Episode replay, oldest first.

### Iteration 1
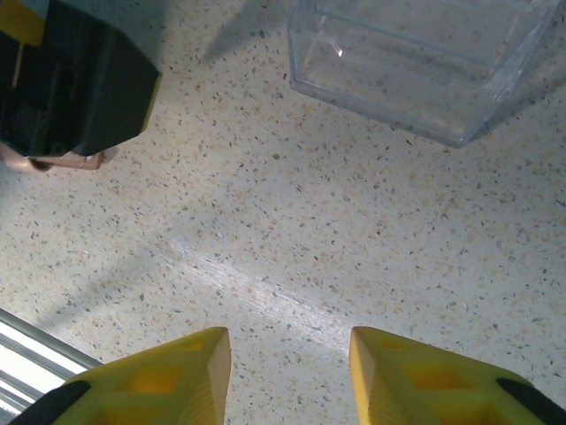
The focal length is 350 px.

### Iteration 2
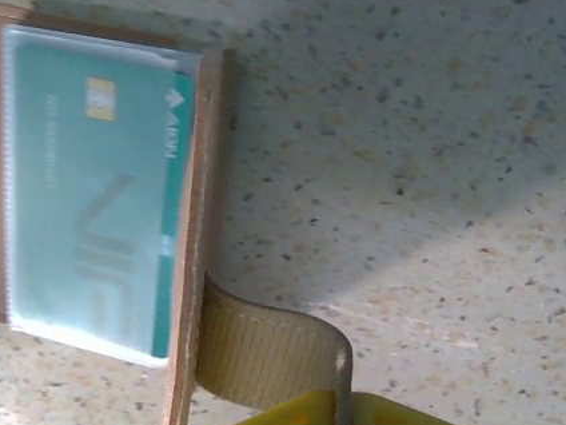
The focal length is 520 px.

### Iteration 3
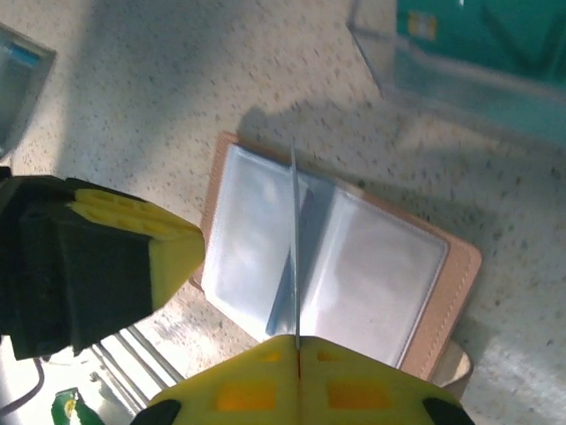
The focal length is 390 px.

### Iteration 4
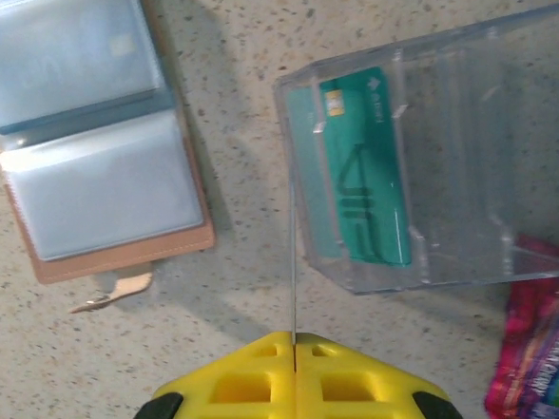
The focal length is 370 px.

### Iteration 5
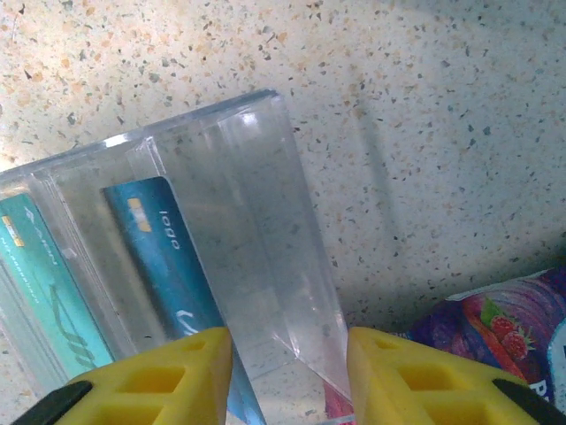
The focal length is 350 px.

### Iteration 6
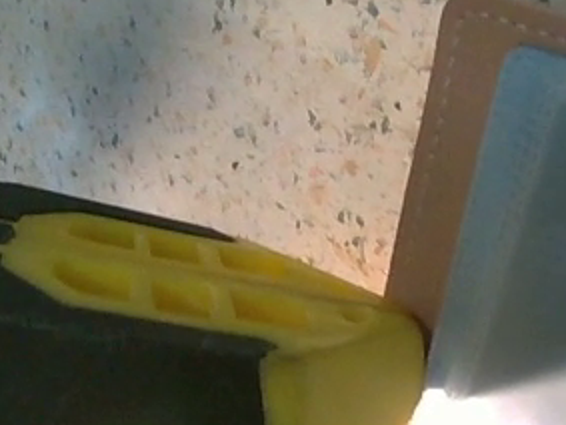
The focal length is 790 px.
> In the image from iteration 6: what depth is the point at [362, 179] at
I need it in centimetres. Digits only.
13.9
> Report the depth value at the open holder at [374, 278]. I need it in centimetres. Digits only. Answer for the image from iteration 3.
17.2
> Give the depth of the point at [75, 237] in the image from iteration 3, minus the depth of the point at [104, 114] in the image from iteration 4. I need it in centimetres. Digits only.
-3.7
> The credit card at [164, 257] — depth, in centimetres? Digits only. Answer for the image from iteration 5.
9.8
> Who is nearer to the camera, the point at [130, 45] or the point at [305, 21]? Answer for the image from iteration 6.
point at [305, 21]
